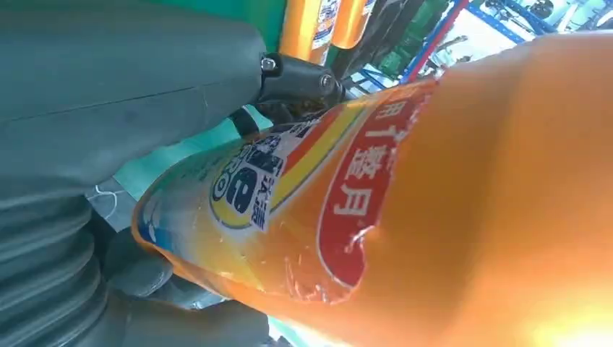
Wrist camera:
[INFO] the point at column 343, row 70 z-depth: 81.6 centimetres
